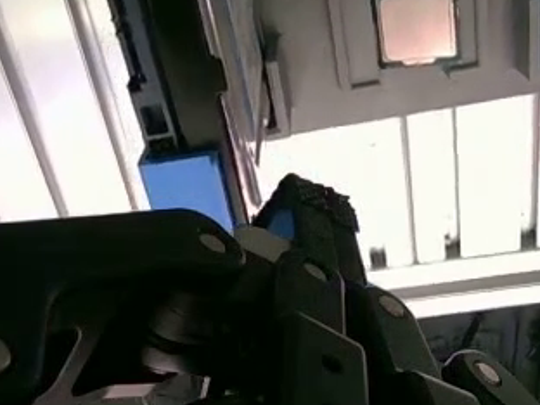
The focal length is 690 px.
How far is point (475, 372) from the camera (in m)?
0.115
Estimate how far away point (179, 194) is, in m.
0.178
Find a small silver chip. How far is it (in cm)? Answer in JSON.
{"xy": [417, 9], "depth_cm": 28.7}
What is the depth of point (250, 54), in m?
0.234
